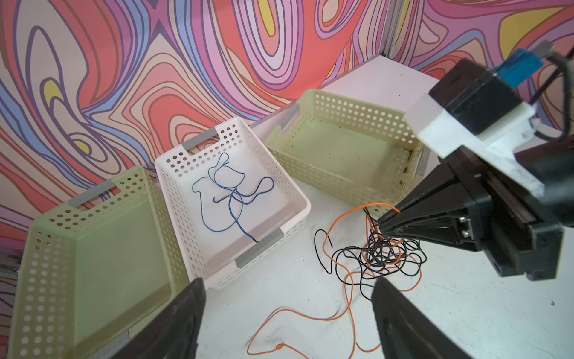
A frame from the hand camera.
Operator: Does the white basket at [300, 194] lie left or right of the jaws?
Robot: right
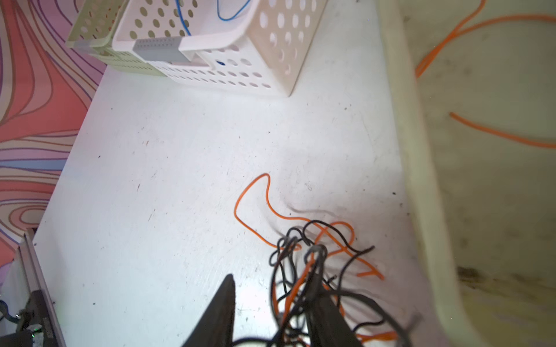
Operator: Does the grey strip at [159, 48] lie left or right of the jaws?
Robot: left
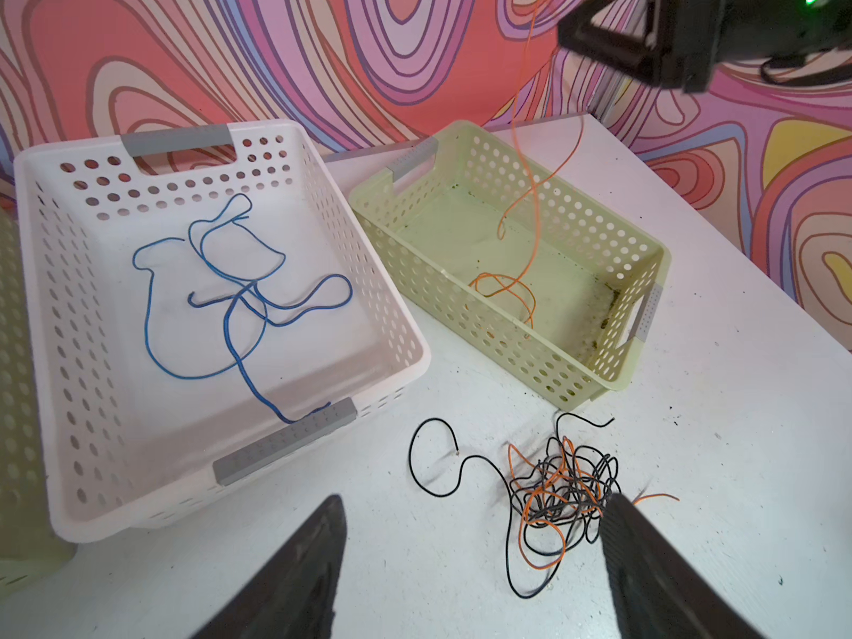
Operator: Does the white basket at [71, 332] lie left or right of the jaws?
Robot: left
